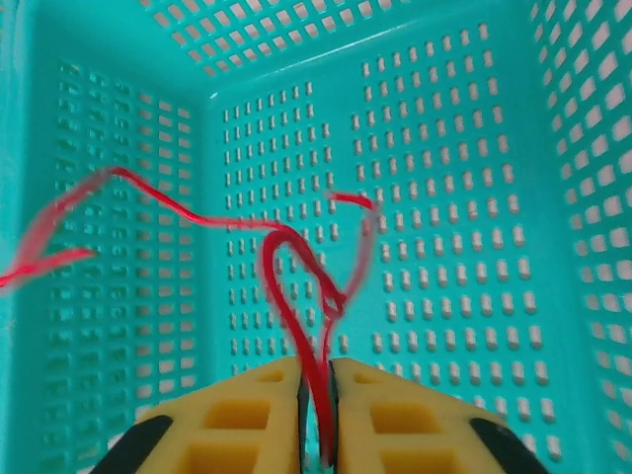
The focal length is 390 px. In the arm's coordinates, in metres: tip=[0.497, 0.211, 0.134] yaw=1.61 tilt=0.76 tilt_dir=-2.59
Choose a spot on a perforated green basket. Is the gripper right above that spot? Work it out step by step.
Perforated green basket: at (477, 116)
Going straight down, the gripper lands at: (410, 340)
Offset right in the picture ≈ 0.038 m
Offset up in the picture ≈ 0.108 m
Picture right, in the arm's axes = (cos(yaw), sin(yaw)) = (cos(1.61), sin(1.61)) = (-0.039, 0.999)
Picture up, in the arm's axes = (-sin(yaw), cos(yaw)) = (-0.999, -0.039)
Move = offset right × picture right + offset up × picture up = 0.038 × (-0.039, 0.999) + 0.108 × (-0.999, -0.039) = (-0.109, 0.034) m
New position = tip + move = (0.497, 0.211) + (-0.109, 0.034) = (0.388, 0.245) m
Distance to move = √((-0.109)² + 0.034²) = 0.114 m
Lined up (within 0.02 m)? 0.114 ≥ 0.02, so no
